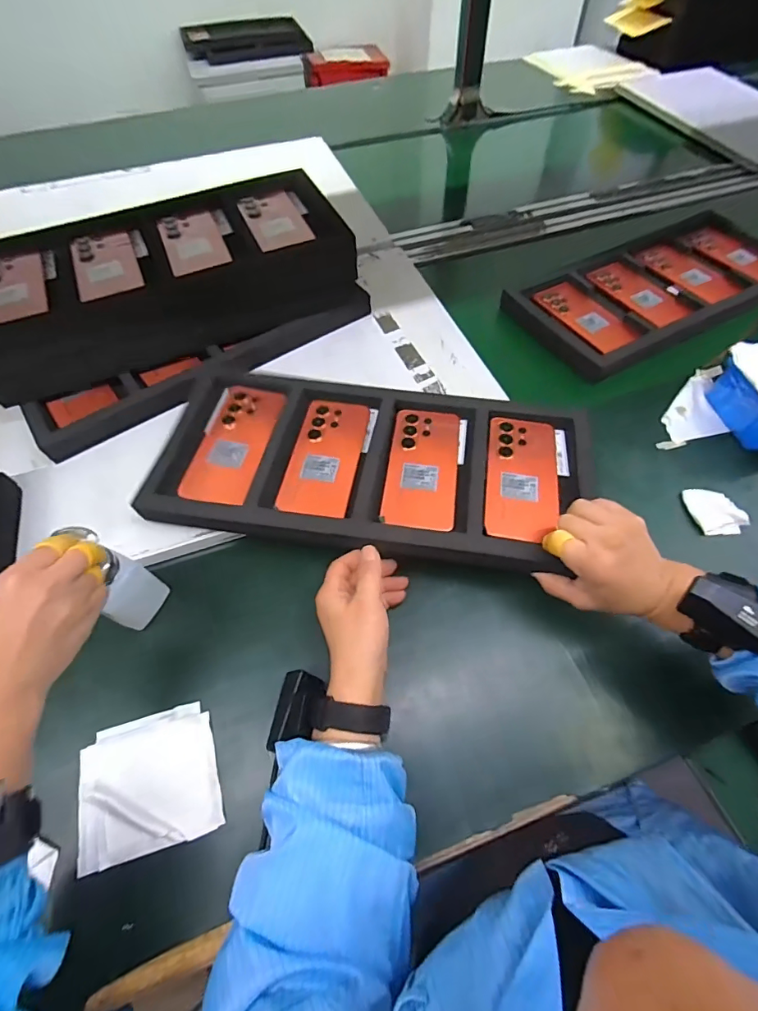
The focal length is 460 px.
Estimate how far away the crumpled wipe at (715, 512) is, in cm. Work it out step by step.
Opposite edges: (690, 489), (737, 535)
True span: about 7.8 cm
Span in the image = sqrt((737 - 690)^2 + (535 - 489)^2) = 66 px
Distance = focal length * true span / span in the image = 460 * 7.8 / 66 = 54.4 cm
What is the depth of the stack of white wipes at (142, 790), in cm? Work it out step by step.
Opposite edges: (199, 702), (78, 877)
True span: about 19.0 cm
Span in the image = sqrt((199 - 78)^2 + (877 - 702)^2) = 213 px
Distance = focal length * true span / span in the image = 460 * 19.0 / 213 = 41.0 cm
